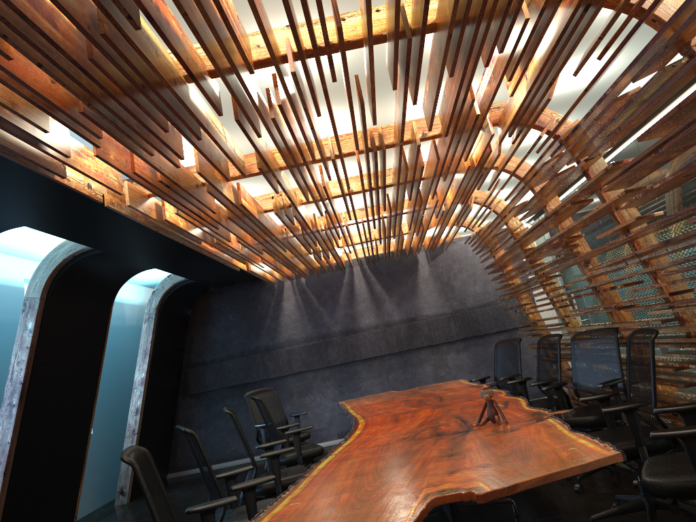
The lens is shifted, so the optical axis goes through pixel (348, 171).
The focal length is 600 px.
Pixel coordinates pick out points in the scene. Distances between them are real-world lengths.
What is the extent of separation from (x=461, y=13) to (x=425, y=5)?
274 mm

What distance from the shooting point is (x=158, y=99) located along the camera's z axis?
320cm

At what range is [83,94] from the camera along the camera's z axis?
9.73 ft

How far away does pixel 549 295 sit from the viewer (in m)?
7.62

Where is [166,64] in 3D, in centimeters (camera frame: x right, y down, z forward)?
(-91, -54, 300)

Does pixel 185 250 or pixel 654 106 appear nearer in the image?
pixel 654 106

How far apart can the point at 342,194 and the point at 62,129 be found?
2779mm

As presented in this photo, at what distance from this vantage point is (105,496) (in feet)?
29.9

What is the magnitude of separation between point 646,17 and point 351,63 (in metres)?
2.16

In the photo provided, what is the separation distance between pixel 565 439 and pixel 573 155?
221cm

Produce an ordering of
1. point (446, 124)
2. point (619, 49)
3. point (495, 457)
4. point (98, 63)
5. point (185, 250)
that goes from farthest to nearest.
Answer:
1. point (185, 250)
2. point (446, 124)
3. point (619, 49)
4. point (495, 457)
5. point (98, 63)

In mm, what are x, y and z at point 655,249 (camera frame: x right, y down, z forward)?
(2153, 543, 4173)

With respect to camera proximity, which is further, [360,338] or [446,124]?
[360,338]

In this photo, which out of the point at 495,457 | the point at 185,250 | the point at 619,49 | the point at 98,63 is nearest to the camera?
the point at 98,63

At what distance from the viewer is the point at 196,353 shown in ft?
35.8

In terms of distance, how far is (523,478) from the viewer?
8.51 ft

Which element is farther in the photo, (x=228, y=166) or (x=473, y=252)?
(x=473, y=252)

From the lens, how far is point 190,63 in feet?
9.62

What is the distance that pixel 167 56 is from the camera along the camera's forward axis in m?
3.05

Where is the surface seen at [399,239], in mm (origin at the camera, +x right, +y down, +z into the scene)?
(848, 1109, 9720)

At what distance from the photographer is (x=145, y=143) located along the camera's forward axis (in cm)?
372

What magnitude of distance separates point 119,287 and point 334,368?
14.4 feet

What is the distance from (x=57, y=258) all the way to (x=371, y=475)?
4608 mm
